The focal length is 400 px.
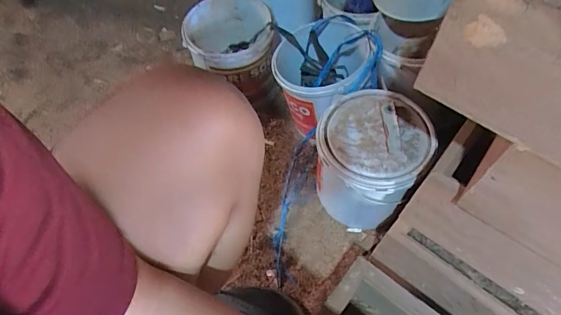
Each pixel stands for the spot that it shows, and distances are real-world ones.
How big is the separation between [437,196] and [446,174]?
0.04 m

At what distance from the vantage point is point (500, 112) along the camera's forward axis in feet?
1.11

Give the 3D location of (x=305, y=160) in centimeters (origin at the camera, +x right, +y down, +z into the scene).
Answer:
(4.7, 0.5, 76.1)

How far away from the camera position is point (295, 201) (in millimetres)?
740

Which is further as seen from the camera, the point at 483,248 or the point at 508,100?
the point at 483,248

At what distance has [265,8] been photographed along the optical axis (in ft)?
2.47

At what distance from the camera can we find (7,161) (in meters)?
0.20

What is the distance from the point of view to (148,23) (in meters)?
0.98

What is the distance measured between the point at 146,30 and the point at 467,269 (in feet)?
2.83

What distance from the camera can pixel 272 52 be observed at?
2.367 feet

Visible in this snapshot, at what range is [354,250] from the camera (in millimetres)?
684

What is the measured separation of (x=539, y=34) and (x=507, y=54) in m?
0.03

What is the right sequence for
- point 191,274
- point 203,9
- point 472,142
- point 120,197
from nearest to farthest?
point 120,197
point 191,274
point 472,142
point 203,9

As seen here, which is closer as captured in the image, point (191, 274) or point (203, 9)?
point (191, 274)

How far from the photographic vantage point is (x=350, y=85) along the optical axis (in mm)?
649

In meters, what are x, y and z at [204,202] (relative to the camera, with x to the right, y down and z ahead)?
(-0.062, 0.037, 0.324)

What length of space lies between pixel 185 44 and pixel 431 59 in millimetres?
525

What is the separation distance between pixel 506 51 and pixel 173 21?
84.1cm

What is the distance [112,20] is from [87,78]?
7.04 inches

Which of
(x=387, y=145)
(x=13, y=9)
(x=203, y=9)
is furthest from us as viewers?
(x=13, y=9)

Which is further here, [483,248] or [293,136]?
[293,136]

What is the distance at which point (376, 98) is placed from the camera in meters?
0.62

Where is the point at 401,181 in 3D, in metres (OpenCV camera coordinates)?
(0.170, 0.034, 0.555)
